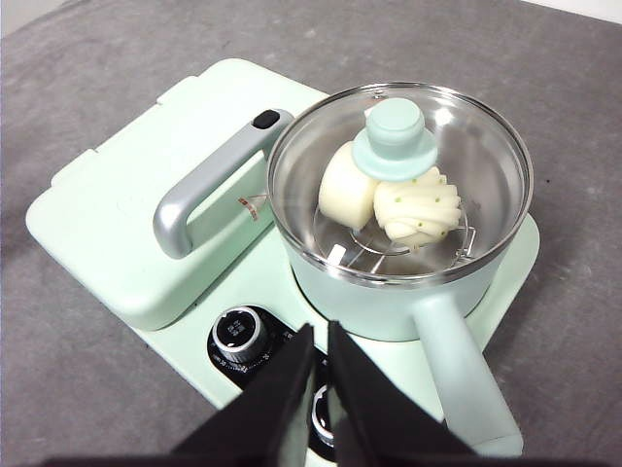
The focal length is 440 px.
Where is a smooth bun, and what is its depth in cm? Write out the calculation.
Location: (345, 186)
Edges: (325, 173), (374, 194)
Size in the image = √((374 - 325)² + (194 - 173)²) = 53 px
Actual size ≈ 3.7 cm
Distance from the camera = focal length · actual size / size in the image = 440 · 3.7 / 53 = 30.7 cm
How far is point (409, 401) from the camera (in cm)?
8.0
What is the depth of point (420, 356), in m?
0.290
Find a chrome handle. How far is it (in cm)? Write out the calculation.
Location: (210, 186)
Edges: (160, 244), (266, 110)
Size in the image = √((266 - 160)² + (244 - 110)²) = 171 px
Actual size ≈ 12.8 cm
Distance from the camera = focal length · actual size / size in the image = 440 · 12.8 / 171 = 32.9 cm
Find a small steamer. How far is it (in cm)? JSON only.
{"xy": [447, 300], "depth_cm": 24.2}
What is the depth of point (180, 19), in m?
0.685
